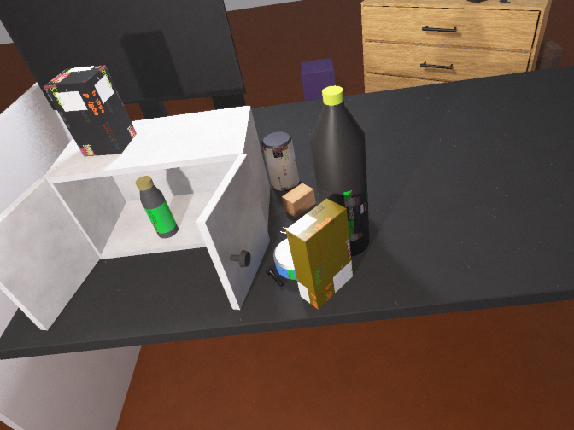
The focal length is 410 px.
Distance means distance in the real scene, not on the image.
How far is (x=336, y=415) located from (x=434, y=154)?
2.552 feet

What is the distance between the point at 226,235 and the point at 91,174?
279 mm

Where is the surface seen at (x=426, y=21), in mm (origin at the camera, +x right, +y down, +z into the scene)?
(546, -755, 1576)

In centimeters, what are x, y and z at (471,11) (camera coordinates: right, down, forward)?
(67.6, -74.5, 146.5)

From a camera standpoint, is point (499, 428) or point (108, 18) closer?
point (108, 18)

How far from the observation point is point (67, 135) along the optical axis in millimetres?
1211

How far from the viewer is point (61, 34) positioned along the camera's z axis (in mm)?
1013

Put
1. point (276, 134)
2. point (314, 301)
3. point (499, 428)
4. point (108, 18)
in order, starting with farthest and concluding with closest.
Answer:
point (499, 428)
point (108, 18)
point (276, 134)
point (314, 301)

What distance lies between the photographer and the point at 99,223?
878mm

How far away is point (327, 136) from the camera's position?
61.5 cm

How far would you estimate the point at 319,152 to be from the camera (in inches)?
24.77

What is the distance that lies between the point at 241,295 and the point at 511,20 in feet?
4.562

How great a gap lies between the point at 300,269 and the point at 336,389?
74.0 centimetres

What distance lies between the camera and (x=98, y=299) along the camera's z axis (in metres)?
0.792

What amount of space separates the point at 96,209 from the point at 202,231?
38.7cm

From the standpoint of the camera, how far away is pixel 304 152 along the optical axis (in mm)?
1061

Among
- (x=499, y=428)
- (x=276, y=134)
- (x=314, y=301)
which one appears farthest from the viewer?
(x=499, y=428)

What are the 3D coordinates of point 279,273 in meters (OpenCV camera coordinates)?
(-0.013, 0.107, 0.756)

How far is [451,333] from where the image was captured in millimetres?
1299

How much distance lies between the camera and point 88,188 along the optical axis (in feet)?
2.802

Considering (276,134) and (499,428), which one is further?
(499,428)

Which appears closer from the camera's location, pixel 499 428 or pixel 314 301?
pixel 314 301

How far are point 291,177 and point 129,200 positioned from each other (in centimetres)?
39.0
